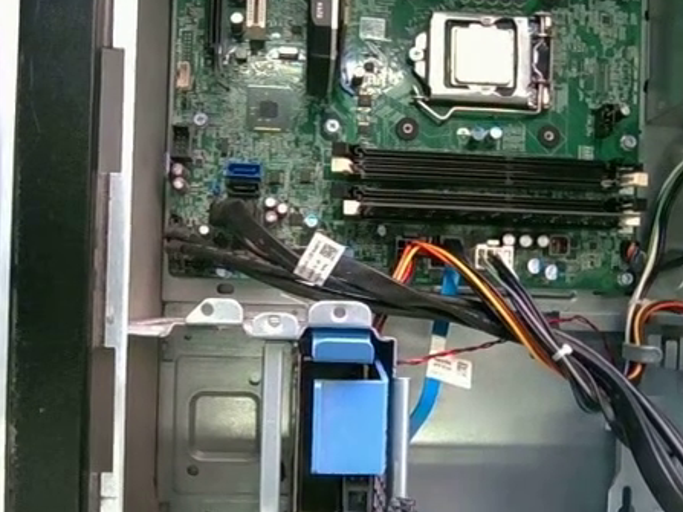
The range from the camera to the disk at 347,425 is 164 mm.
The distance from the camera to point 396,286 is 242 mm.
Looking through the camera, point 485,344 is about 271 mm away.
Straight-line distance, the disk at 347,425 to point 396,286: 88 mm.
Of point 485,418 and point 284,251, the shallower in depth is point 284,251.
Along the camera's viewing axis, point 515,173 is 313 mm out.
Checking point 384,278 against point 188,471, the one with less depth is point 384,278.
